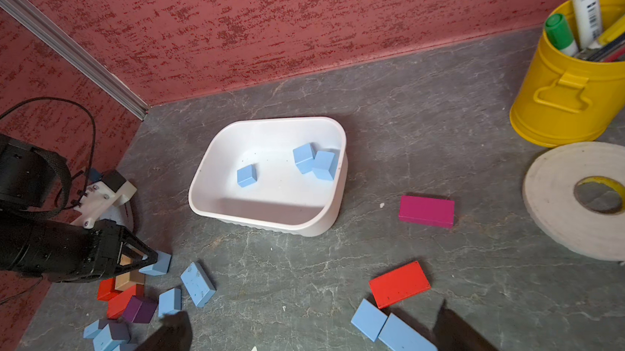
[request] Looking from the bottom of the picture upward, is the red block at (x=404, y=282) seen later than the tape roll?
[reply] no
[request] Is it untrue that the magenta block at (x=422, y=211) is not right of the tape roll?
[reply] no
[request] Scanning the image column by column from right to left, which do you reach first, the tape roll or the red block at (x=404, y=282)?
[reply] the tape roll
